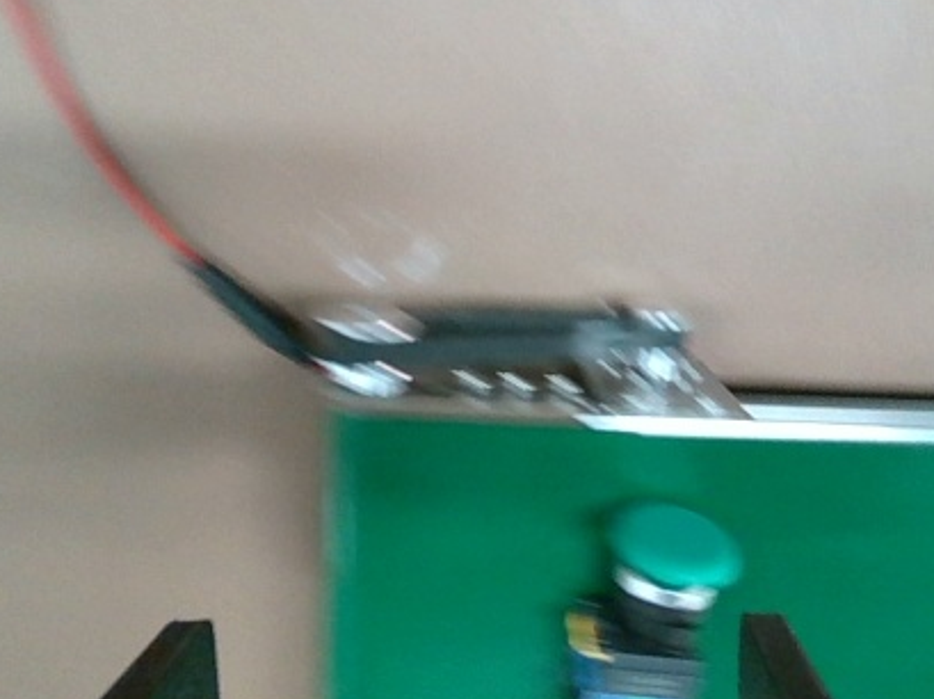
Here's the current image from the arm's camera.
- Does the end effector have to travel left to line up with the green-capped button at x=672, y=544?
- no
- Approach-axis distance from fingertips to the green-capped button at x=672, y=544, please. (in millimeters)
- 119 mm
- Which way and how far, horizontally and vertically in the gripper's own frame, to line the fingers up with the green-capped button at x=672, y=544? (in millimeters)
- right: 53 mm, down: 26 mm
